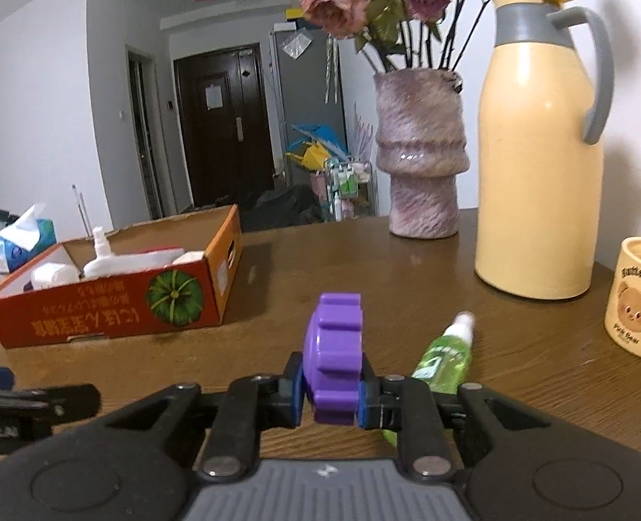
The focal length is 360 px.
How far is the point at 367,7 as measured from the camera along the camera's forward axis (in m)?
0.37

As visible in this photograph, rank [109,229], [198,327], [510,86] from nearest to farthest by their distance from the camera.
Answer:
[510,86] → [198,327] → [109,229]

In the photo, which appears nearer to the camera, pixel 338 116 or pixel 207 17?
pixel 338 116

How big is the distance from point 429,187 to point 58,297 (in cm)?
47.1

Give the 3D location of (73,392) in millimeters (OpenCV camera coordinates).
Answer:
(-122, 63, 136)

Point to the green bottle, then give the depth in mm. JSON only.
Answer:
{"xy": [445, 355], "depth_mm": 208}

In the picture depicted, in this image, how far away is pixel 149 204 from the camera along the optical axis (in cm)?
338.0

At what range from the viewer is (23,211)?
229.7 centimetres

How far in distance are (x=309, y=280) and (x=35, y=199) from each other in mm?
3100

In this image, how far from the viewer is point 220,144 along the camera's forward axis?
4407 millimetres

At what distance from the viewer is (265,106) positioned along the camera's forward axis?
4.30 metres

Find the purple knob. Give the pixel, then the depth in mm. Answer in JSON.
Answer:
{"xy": [334, 352], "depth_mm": 106}

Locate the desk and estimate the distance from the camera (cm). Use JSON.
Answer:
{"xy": [375, 275], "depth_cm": 40.3}

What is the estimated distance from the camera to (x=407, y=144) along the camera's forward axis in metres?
0.44

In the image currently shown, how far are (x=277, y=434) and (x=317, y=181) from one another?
8.336ft

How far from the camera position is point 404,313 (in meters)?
0.32

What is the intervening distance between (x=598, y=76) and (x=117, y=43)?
366.8cm

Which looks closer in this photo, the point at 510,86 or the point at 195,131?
the point at 510,86

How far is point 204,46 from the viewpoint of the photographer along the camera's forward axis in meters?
3.89

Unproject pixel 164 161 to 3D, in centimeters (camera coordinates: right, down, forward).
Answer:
(-177.8, -113.7, 372.1)
